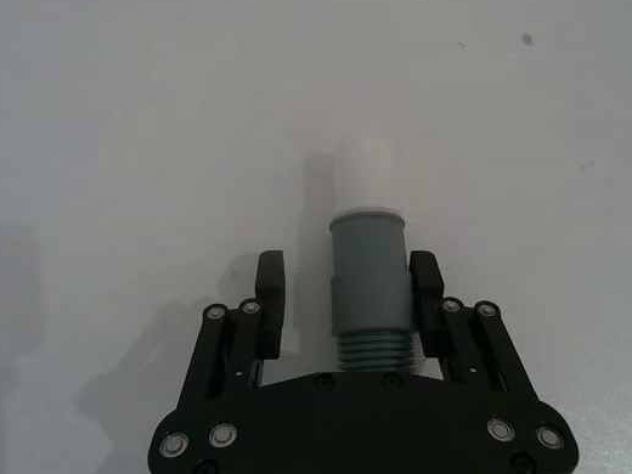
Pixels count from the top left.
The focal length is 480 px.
Question: Now find how far the pipe at (367, 277) is from the surface at (248, 372).
Answer: 5 cm

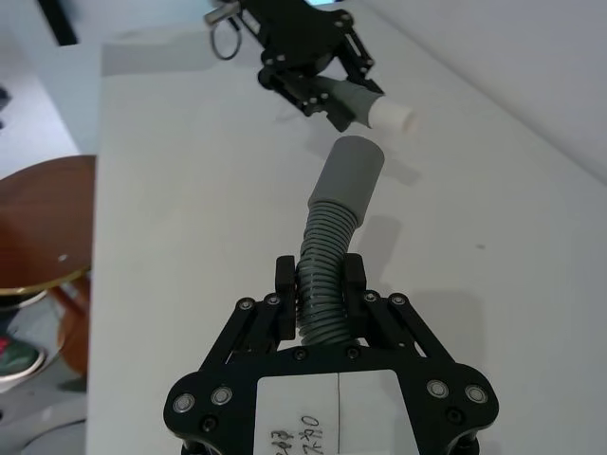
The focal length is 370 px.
Question: Now find how far the long hose at (327, 275) is from the surface at (101, 248).
Answer: 27 cm

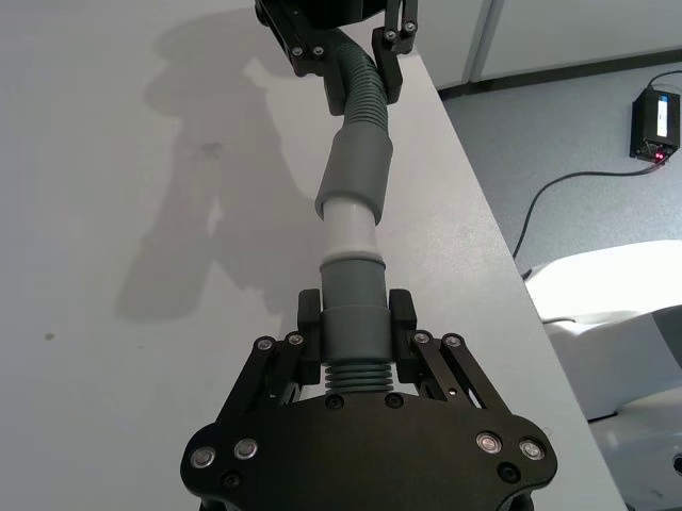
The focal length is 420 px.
Question: Now find how far the wide cuff at (358, 170) is from the surface at (605, 365).
Answer: 48 cm

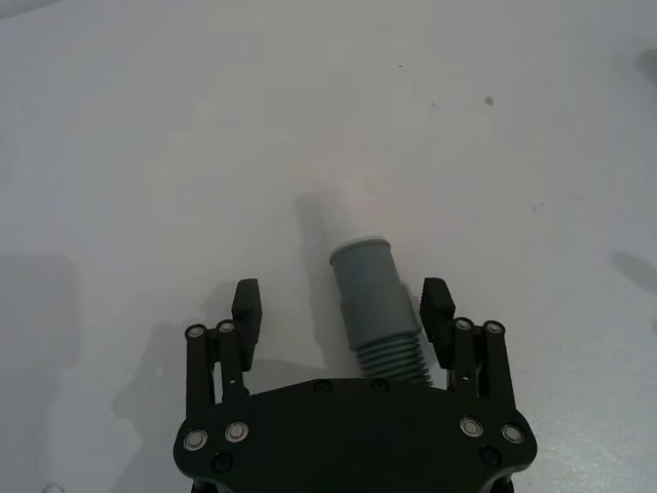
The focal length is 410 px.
Question: Now find how far the surface at (554, 84) is from the short stub at (382, 307).
Answer: 18 cm

